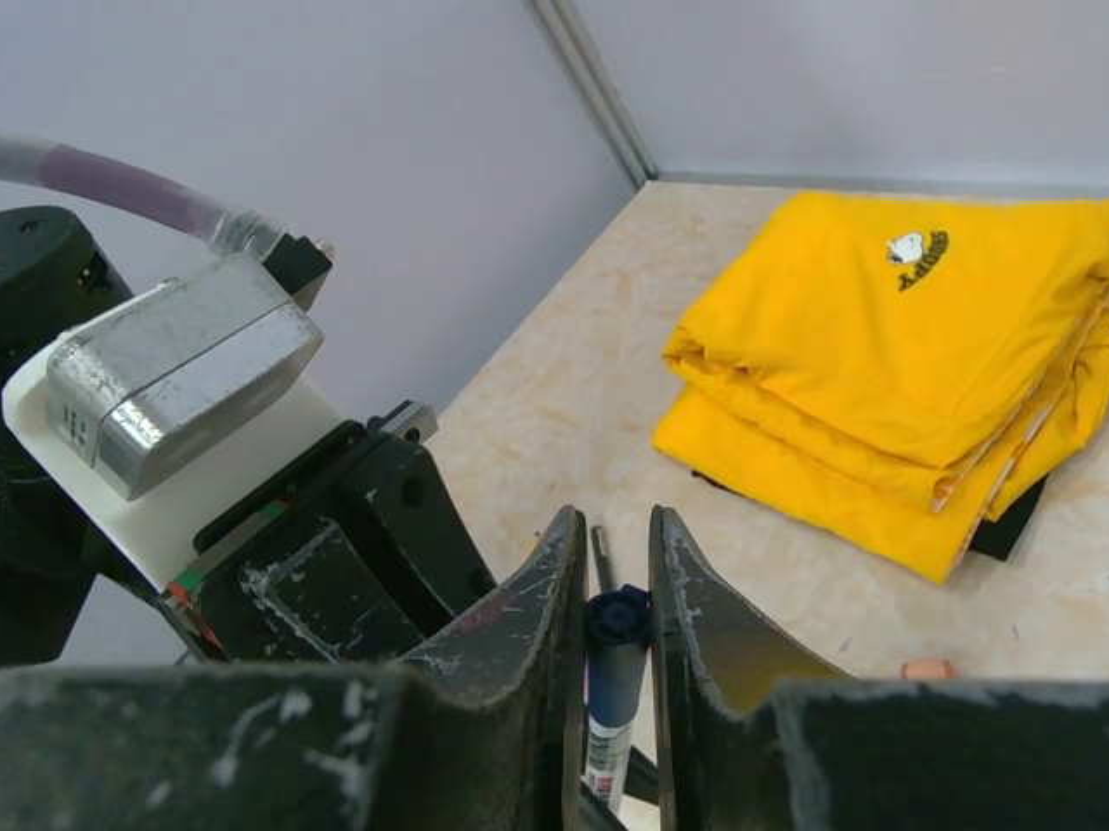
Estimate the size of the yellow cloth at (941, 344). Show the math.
Physical size ~ 27.6 cm
Opposite edges: (742, 255), (1101, 416)
Size in pixels = sqrt((1101 - 742)**2 + (416 - 255)**2) = 393 px
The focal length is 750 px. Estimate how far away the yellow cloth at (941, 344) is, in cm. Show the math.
Distance from the camera = focal length * physical size / size in pixels = 750 * 27.6 / 393 = 52.7 cm
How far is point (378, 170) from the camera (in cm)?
73.8
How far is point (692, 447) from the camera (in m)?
0.54
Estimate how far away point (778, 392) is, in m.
0.53
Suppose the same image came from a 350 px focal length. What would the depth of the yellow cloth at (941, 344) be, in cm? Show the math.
Distance from the camera = focal length * physical size / size in pixels = 350 * 27.6 / 393 = 24.6 cm
